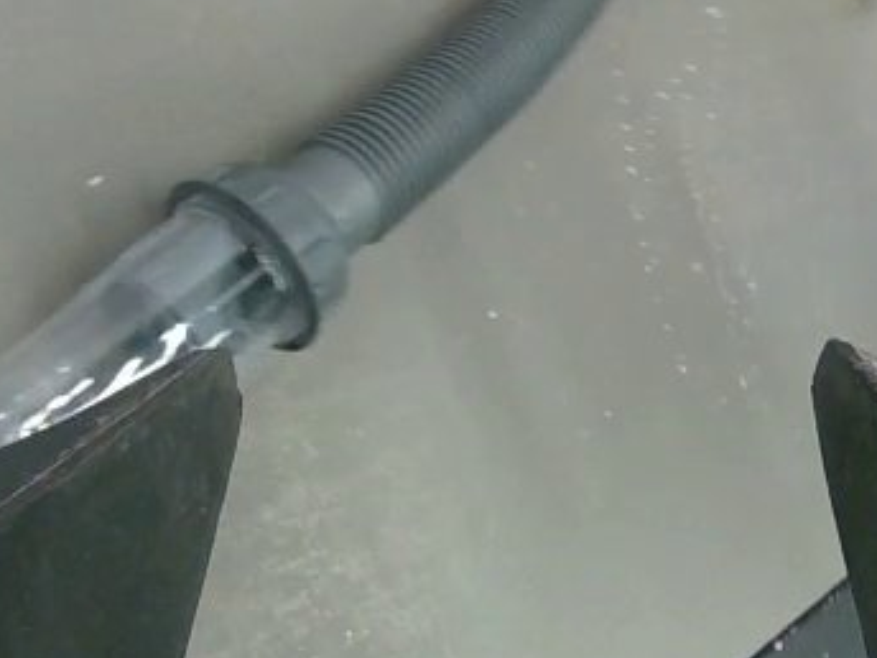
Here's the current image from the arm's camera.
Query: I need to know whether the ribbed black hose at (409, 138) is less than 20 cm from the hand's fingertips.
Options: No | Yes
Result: No
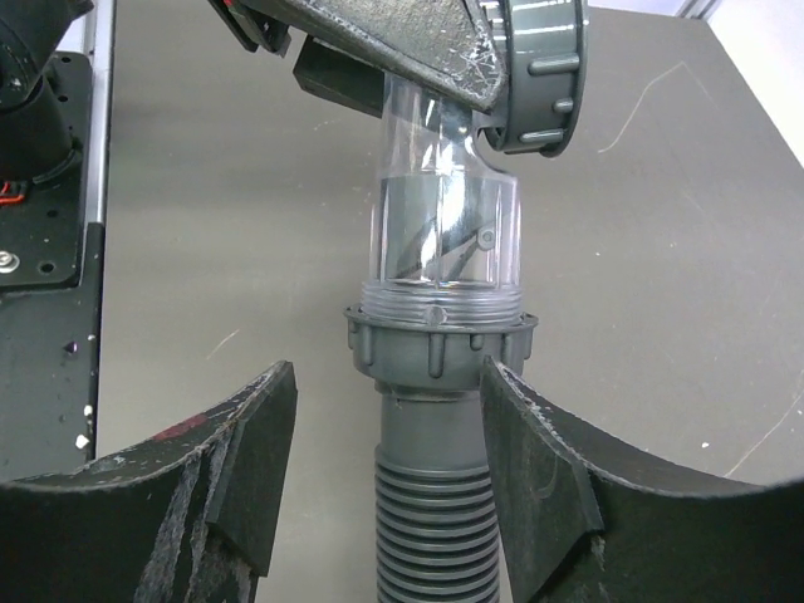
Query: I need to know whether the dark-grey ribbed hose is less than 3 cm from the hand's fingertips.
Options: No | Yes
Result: No
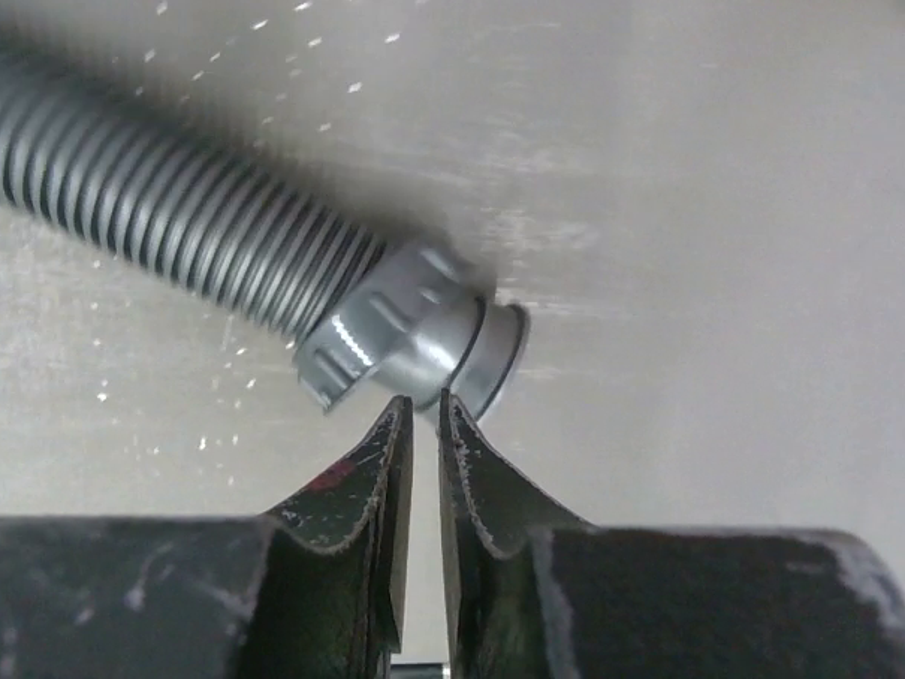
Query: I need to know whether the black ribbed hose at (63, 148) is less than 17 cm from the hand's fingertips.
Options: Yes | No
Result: Yes
